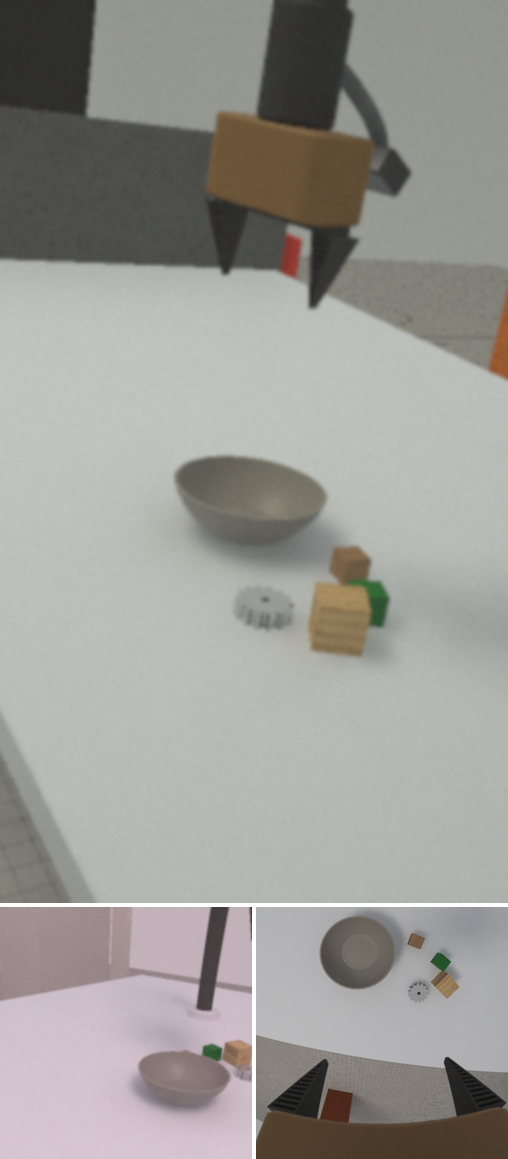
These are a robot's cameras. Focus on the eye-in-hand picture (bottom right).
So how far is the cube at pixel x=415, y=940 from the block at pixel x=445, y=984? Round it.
about 10 centimeters
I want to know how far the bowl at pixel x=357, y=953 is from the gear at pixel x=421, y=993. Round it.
about 15 centimeters
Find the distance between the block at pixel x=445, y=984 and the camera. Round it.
about 27 centimeters
